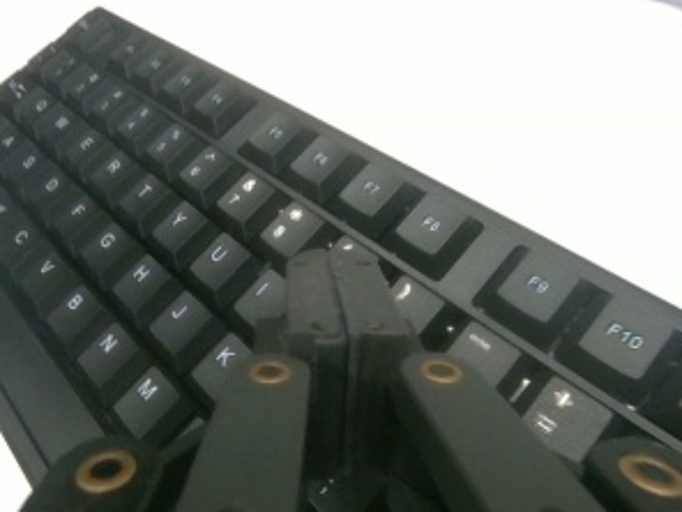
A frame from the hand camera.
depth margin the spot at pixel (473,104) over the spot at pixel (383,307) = 8.6 centimeters.
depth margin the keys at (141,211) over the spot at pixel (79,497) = 9.9 centimeters.
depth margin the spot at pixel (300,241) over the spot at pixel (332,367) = 5.6 centimeters.
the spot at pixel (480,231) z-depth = 13.0 centimeters.
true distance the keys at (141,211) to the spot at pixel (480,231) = 9.8 centimeters.
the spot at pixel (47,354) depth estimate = 13.0 centimeters.
